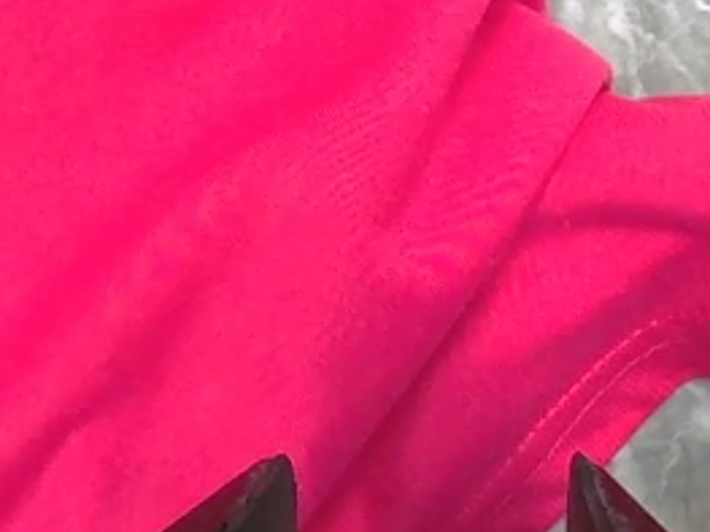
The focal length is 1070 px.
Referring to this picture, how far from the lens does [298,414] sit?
16.6cm

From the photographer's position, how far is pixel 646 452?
20.6cm

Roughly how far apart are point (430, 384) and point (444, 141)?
0.041m

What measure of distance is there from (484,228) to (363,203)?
0.020m

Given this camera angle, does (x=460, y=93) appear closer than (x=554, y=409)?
Yes

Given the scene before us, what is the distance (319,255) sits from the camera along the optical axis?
159 mm

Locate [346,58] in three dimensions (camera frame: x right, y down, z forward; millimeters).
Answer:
(-1, -31, 165)

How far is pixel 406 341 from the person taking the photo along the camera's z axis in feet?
0.538

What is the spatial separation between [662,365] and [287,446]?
76 millimetres

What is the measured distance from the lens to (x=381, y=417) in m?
0.170

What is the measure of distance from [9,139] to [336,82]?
54mm

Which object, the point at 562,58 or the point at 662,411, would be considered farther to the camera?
the point at 662,411

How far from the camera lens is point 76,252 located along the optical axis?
0.584 ft

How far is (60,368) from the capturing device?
0.170m

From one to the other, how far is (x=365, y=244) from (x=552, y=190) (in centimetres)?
3.2

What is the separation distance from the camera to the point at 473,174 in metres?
0.163

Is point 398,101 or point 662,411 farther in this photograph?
point 662,411

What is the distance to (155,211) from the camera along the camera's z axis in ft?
0.555

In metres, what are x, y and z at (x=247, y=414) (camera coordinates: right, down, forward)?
(-0.017, 0.024, 0.168)

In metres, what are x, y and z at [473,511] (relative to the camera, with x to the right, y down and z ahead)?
(0.022, 0.046, 0.195)

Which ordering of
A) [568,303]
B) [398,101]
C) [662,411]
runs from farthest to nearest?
[662,411], [568,303], [398,101]

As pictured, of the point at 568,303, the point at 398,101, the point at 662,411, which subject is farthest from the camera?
the point at 662,411

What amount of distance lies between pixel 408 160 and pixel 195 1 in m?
0.044
